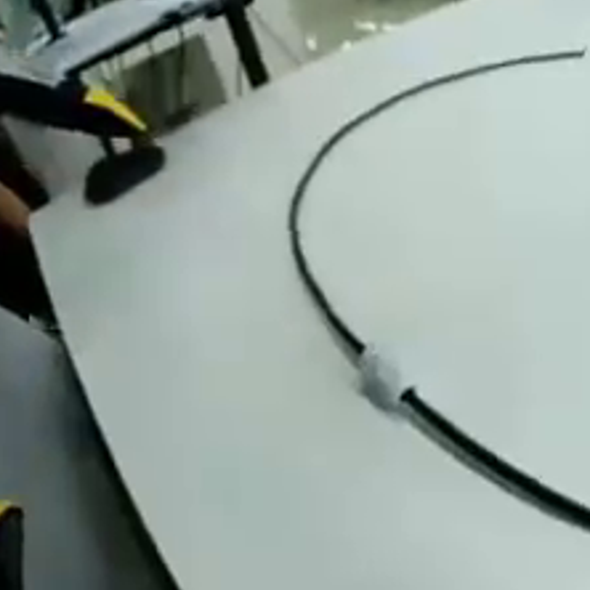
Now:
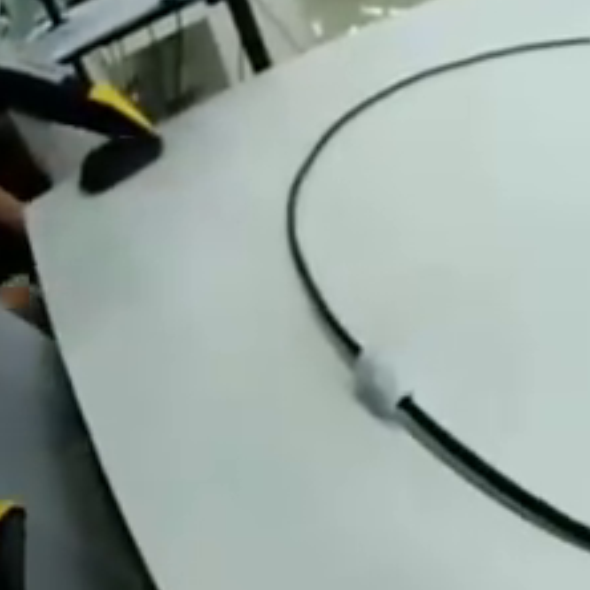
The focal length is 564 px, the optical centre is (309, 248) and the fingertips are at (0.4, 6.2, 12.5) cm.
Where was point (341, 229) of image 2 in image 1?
[344, 237]
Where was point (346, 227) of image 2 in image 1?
[349, 234]
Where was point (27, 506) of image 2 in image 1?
[25, 506]
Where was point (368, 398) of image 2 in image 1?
[372, 392]
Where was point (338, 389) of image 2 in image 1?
[343, 386]
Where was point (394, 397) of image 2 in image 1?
[397, 390]
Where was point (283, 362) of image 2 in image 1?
[287, 363]
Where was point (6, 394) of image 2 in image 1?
[18, 397]
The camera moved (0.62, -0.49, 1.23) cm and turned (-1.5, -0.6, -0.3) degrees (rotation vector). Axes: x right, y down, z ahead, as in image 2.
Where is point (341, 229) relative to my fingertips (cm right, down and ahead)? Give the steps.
Same point in image 1: (344, 237)
Lens distortion: small
Without the rotation = (344, 237) rotated by (1.5, 0.6, 0.3) degrees = (350, 222)
Shift in x = 350 - 341 = 9 px, too small to triangulate
Estimated depth ≈ 37.9 cm
Right of the camera = (x - centre x) · depth / focal length = (341 - 309) · 37.9 / 564 = 2.2 cm
Down from the camera = (y - centre y) · depth / focal length = (229 - 248) · 37.9 / 564 = -1.3 cm
Offset = (right, down, depth) - fingertips = (2.2, -1.3, 37.9) - (0.4, 6.2, 12.5) = (1.8, -7.5, 25.4) cm
If I closed now, would that point be between the fingertips? no
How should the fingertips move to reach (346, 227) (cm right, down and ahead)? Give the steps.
Same point in image 1: (349, 234)
Lens distortion: small
Without the rotation = (349, 234) rotated by (1.5, 0.6, 0.3) degrees = (355, 219)
Shift in x = 355 - 346 = 9 px, too small to triangulate
Estimated depth ≈ 38.0 cm
Right of the camera = (x - centre x) · depth / focal length = (346 - 309) · 38.0 / 564 = 2.5 cm
Down from the camera = (y - centre y) · depth / focal length = (227 - 248) · 38.0 / 564 = -1.4 cm
Offset = (right, down, depth) - fingertips = (2.5, -1.4, 38.0) - (0.4, 6.2, 12.5) = (2.1, -7.6, 25.5) cm
If I closed now, would that point be between the fingertips? no
